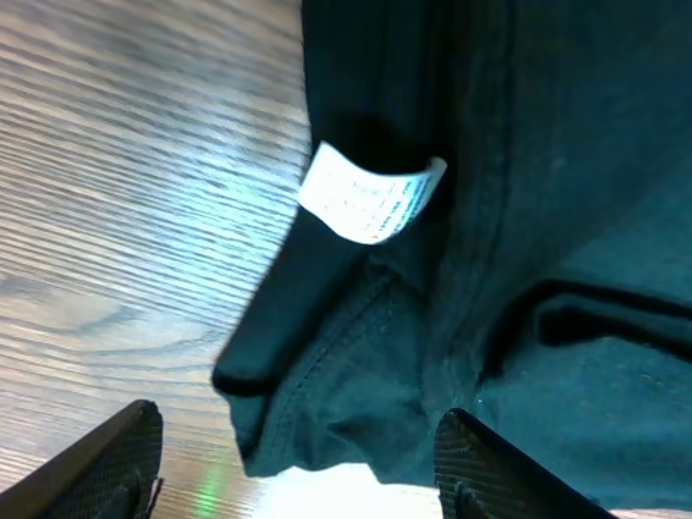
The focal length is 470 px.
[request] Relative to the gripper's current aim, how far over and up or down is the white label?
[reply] You point straight at the white label after moving 1.6 centimetres to the right and 3.6 centimetres up.
